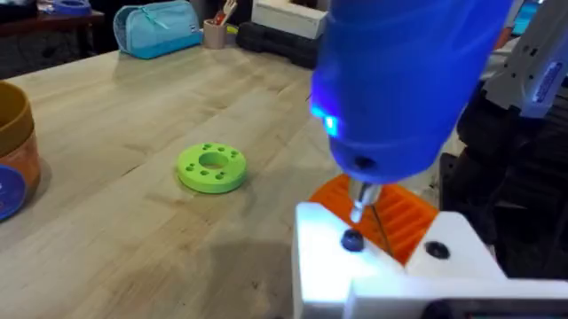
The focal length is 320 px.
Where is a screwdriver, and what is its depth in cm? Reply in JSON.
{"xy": [404, 80], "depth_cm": 9.6}
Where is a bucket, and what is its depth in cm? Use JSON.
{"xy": [13, 155], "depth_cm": 29.2}
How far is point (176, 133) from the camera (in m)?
0.490
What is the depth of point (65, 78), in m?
0.566
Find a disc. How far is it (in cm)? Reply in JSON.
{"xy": [211, 167], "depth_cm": 43.3}
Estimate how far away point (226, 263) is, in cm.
32.0
